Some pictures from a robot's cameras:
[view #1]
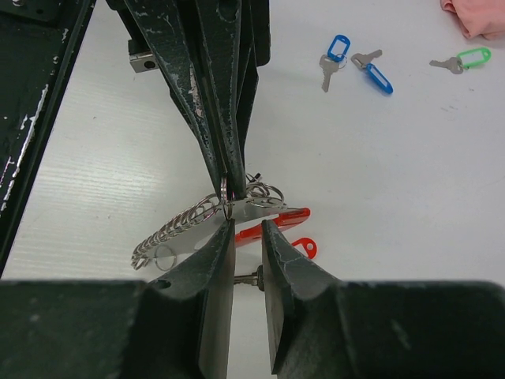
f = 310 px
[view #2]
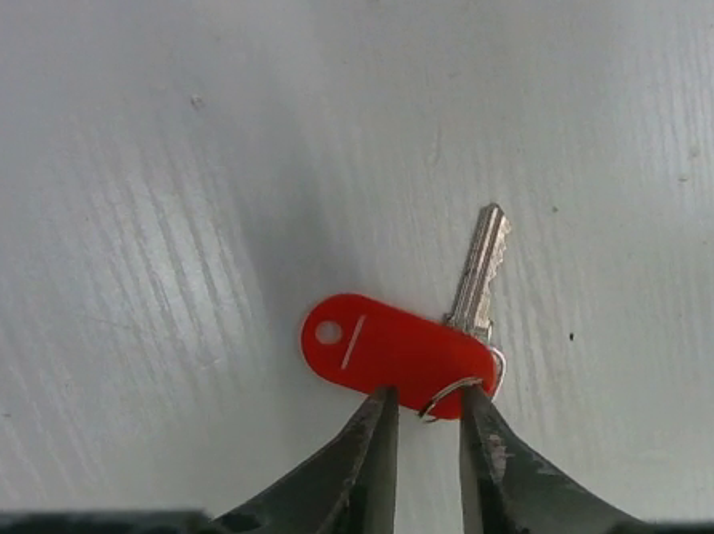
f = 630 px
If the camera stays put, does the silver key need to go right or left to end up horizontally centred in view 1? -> Left
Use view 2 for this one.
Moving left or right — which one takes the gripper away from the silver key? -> Left
